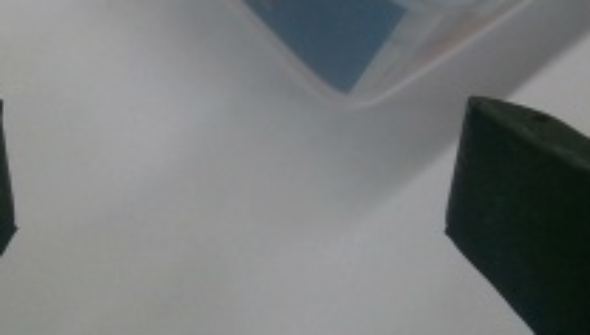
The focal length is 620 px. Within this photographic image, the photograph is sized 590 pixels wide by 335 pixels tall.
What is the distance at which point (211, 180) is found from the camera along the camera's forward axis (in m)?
0.19

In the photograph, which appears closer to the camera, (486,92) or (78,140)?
(78,140)

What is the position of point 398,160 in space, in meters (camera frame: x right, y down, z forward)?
(0.034, -0.003, 0.219)

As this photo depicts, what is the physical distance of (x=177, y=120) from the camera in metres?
0.20

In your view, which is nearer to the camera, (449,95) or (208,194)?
(208,194)

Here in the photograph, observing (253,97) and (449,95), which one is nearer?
(253,97)

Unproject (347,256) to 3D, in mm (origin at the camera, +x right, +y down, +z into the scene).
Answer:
(15, 27, 193)

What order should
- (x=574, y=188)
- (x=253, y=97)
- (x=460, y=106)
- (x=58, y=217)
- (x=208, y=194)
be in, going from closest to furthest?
1. (x=574, y=188)
2. (x=58, y=217)
3. (x=208, y=194)
4. (x=253, y=97)
5. (x=460, y=106)

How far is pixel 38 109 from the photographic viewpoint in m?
0.18

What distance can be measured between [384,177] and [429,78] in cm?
5.3

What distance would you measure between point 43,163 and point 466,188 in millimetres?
120

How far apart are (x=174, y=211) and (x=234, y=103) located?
46mm

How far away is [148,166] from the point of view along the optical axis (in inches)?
7.23

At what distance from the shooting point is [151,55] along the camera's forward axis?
20.4cm

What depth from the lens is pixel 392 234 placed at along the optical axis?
20.3cm

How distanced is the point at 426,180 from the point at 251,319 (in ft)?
0.27

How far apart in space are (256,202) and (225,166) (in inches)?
0.60

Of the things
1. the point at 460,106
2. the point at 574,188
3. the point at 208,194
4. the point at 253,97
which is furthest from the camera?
the point at 460,106

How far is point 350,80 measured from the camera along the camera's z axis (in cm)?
20.9

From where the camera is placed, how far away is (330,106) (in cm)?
22.0

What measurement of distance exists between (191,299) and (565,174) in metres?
0.11

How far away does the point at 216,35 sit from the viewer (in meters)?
0.22

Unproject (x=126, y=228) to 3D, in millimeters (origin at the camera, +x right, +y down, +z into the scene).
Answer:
(-48, 18, 172)
